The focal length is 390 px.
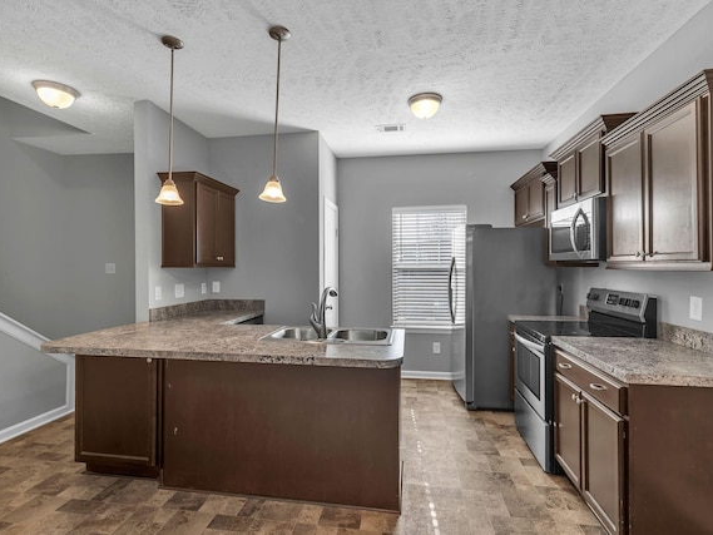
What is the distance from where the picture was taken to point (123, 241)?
4.61 metres

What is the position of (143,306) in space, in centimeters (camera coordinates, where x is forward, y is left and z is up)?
(325, 176, -32)

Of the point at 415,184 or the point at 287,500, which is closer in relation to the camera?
the point at 287,500

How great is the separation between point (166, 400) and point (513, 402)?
292 cm

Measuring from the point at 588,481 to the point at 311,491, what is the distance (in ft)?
4.87

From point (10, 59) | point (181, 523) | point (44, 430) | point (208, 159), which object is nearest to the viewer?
point (181, 523)

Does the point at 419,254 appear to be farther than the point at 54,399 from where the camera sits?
Yes

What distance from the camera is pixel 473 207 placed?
4701mm

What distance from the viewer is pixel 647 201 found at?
206 centimetres

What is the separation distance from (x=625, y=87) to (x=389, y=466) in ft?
9.94

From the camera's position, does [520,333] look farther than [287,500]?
Yes

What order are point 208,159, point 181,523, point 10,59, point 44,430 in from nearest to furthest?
point 181,523
point 10,59
point 44,430
point 208,159

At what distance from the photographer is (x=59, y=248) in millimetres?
4577

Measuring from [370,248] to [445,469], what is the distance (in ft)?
9.21

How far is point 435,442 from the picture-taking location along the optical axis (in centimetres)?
300

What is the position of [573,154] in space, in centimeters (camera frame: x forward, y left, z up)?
(293, -162, 84)

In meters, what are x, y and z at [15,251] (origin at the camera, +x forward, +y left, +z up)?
(4.18, 3.63, 0.17)

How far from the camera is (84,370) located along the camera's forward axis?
2.42 meters

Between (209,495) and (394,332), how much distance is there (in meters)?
1.45

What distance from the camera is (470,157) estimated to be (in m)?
4.71

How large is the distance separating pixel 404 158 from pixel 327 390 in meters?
3.44

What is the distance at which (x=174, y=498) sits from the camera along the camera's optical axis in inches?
88.6

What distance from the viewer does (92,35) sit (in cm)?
235
